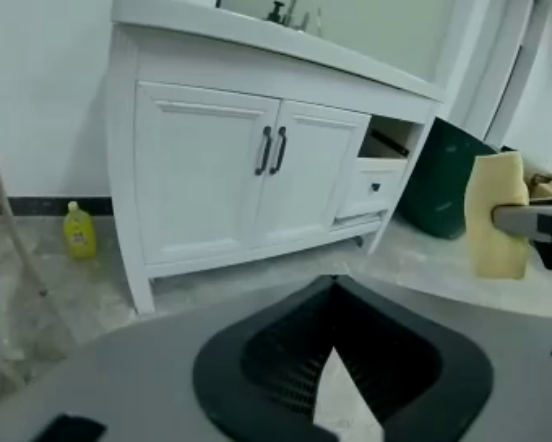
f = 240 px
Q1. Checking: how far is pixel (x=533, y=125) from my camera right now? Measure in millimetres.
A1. Approx. 2467 millimetres.

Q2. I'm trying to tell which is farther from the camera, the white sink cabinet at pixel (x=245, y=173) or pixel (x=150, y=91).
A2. The white sink cabinet at pixel (x=245, y=173).

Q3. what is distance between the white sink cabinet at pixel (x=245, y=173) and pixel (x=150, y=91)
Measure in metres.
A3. Approx. 0.276 metres.

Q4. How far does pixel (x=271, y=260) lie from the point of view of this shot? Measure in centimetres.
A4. Approx. 100.0 centimetres.

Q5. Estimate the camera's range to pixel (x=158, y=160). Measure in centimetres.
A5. Approx. 48.2 centimetres.

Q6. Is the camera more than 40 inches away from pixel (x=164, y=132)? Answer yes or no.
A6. No.

